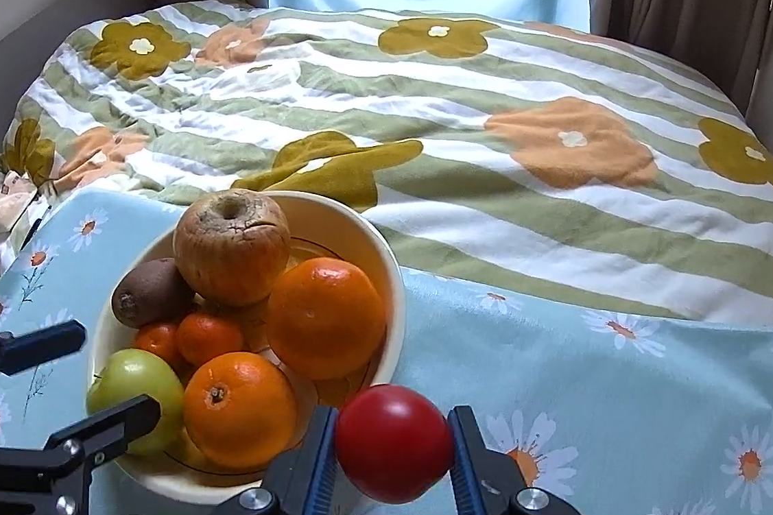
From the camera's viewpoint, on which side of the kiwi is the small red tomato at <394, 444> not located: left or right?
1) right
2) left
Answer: 2) left
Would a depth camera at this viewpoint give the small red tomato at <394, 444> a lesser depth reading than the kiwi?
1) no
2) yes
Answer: 2) yes
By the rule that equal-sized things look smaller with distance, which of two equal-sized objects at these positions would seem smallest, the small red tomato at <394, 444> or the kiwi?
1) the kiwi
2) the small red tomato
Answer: 1) the kiwi
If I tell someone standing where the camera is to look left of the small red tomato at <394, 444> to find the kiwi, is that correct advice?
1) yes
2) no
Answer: 1) yes
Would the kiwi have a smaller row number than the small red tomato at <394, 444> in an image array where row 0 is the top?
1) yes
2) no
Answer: 1) yes
